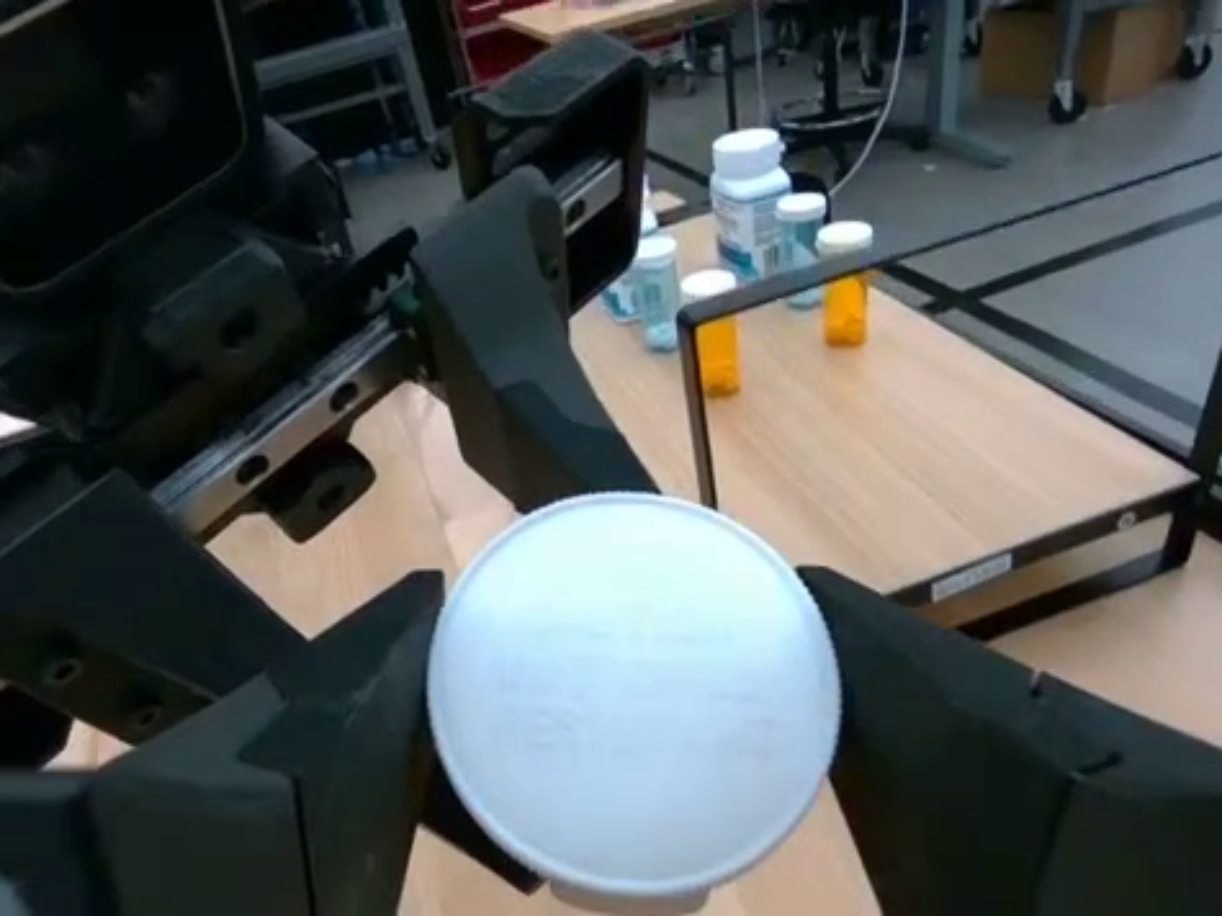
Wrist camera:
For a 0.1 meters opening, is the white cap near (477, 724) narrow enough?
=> Yes.
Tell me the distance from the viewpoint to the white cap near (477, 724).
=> Around 3.5 inches.
